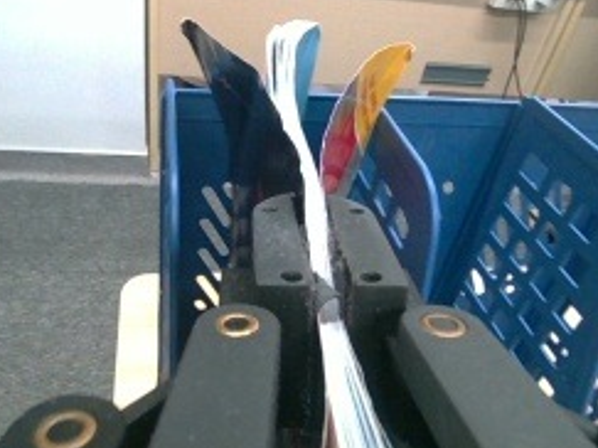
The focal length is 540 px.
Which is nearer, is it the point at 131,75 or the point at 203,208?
the point at 203,208

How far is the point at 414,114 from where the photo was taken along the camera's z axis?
9.87 inches

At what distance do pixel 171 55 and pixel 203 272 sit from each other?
1304mm

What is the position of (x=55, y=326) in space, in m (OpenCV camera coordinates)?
(-0.540, 0.227, 1.145)

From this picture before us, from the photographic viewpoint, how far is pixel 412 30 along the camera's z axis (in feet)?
5.058

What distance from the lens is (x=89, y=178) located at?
5.151 ft

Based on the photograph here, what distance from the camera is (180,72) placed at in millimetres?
1488

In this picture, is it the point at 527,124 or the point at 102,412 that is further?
the point at 527,124

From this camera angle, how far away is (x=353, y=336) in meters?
0.083

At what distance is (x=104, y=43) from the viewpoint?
1.359 metres

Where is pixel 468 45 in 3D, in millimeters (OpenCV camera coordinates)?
(499, -529, 1610)

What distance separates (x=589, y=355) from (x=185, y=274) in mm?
184

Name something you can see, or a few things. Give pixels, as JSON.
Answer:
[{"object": "magazine", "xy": [299, 99]}]

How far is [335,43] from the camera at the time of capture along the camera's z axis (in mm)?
1517

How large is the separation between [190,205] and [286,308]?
177 millimetres

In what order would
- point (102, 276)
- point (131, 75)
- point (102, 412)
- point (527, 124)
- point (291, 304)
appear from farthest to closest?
point (131, 75), point (102, 276), point (527, 124), point (291, 304), point (102, 412)

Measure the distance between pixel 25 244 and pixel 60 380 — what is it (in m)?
0.437

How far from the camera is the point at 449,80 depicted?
5.502 ft
